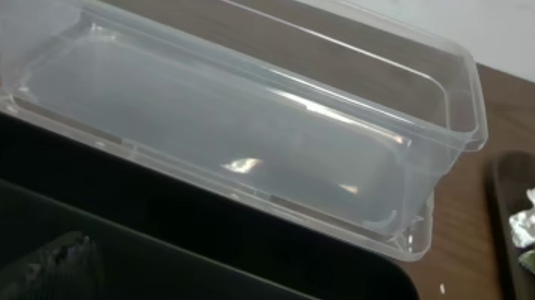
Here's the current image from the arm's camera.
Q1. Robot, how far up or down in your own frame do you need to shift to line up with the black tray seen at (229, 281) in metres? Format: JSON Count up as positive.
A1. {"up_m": -0.144}

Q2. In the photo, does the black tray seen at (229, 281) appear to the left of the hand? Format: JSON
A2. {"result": true}

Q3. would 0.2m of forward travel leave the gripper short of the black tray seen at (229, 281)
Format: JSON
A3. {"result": false}

